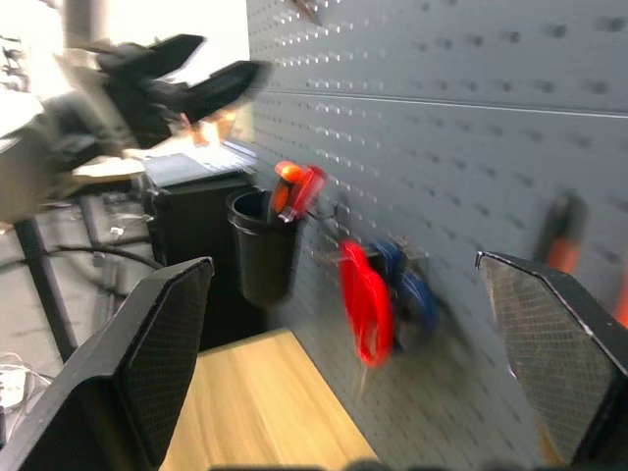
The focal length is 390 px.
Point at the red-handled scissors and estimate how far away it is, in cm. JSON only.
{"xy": [365, 293], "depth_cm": 32.3}
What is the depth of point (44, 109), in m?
0.237
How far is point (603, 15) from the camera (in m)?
0.171
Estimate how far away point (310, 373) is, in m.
0.573
